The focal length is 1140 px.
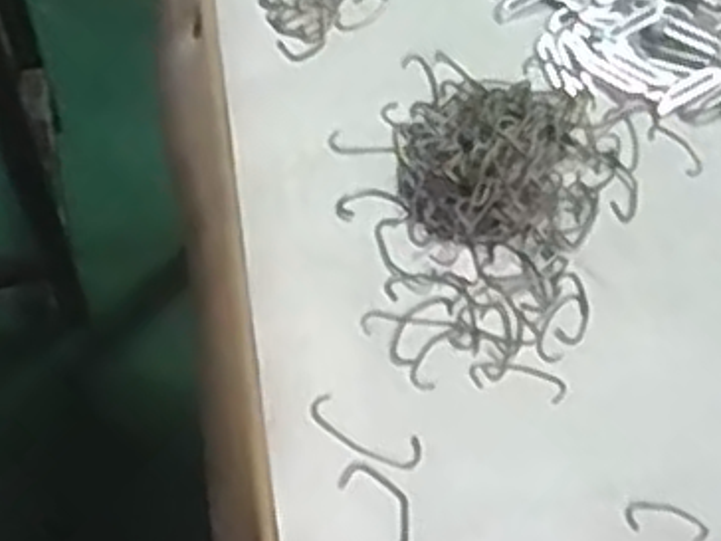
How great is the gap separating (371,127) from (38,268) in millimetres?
811

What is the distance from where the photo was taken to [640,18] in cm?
59.9

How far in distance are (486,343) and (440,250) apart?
49 mm

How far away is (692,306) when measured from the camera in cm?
52.6

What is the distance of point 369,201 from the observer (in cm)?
53.7

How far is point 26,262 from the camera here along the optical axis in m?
1.271

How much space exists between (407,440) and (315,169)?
0.141m

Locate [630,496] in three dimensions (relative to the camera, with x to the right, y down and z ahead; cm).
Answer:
(11.3, 9.4, 47.9)

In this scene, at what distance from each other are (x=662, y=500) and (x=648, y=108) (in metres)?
0.203

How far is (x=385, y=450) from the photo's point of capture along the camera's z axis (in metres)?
0.479

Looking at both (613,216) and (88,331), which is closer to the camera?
(613,216)

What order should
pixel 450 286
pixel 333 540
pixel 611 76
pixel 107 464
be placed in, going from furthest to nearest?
pixel 107 464, pixel 611 76, pixel 450 286, pixel 333 540

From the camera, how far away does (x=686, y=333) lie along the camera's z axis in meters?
0.519

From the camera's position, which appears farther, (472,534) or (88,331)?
(88,331)

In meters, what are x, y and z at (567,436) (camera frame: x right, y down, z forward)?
(0.088, 0.071, 0.489)

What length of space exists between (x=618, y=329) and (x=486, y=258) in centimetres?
6.7

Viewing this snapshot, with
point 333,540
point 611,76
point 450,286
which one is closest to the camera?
point 333,540

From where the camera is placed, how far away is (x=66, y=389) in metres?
1.288

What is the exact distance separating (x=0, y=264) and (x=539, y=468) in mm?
927

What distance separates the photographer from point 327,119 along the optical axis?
55.6 cm

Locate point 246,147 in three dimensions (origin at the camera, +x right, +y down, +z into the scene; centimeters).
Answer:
(-5.5, -5.9, 54.7)

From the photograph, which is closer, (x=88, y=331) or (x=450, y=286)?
(x=450, y=286)

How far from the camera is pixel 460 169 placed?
0.524 meters
